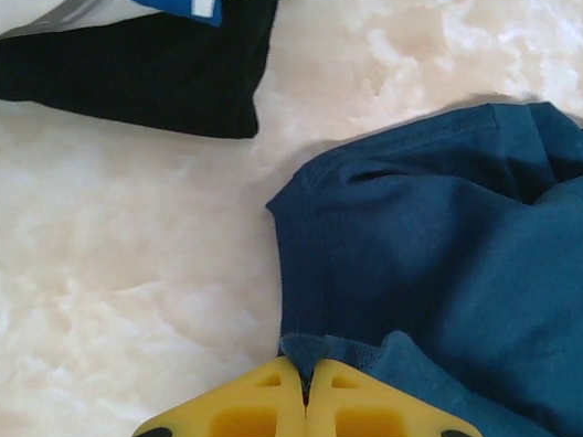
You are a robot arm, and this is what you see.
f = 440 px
What's the range from the camera to the spot at (322, 189)? Round it.
About 22 centimeters.
Report the point-to-point distance between the spot at (168, 92) and the spot at (506, 279). Round it.
About 18 centimeters.
The spot at (165, 91) and the spot at (48, 194): distance? Round it.
About 8 centimeters.
Depth reading at the spot at (304, 318)? Round it.
About 22 centimeters.
Which is further into the scene, the spot at (335, 409) or the spot at (506, 279)?
The spot at (506, 279).
What depth does the camera see the spot at (168, 92) at? Round it.
About 20 centimeters.
Camera distance of the spot at (165, 91)? Round it.
About 20 centimeters.
please estimate depth for the spot at (48, 194)
Round it.
About 21 centimeters.
